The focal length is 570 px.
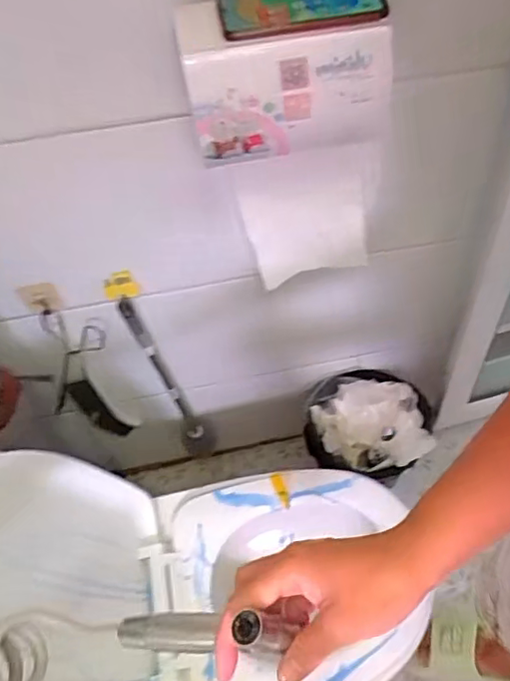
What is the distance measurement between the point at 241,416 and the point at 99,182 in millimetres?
764

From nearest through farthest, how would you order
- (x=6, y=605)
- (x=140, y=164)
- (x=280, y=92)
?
(x=280, y=92)
(x=6, y=605)
(x=140, y=164)

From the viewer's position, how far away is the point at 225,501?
950mm

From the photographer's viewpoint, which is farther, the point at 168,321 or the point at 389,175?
the point at 168,321

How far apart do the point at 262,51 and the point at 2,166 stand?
15.89 inches

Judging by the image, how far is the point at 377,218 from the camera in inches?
35.36

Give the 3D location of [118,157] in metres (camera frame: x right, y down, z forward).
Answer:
(-0.181, -0.246, 0.806)

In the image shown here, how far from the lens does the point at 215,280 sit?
996 millimetres

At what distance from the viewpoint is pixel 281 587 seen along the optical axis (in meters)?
0.332

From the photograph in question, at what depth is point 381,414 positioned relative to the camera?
1.202 meters

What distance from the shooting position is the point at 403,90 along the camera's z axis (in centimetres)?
75.8

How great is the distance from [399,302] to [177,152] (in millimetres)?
544

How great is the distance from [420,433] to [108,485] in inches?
25.61

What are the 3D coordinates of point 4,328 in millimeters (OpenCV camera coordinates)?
(-417, -19, 1014)

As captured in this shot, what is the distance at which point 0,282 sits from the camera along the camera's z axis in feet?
3.100

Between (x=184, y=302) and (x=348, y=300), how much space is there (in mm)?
313

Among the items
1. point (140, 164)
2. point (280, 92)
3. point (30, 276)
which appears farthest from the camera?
point (30, 276)

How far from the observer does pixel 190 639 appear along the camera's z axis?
36.2 cm

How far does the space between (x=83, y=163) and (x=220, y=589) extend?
0.772m

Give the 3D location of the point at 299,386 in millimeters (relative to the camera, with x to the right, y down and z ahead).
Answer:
(106, 107, 1304)

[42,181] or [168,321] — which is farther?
[168,321]

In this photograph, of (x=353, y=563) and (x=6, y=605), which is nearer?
(x=353, y=563)

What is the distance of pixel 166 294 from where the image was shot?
1.002 m
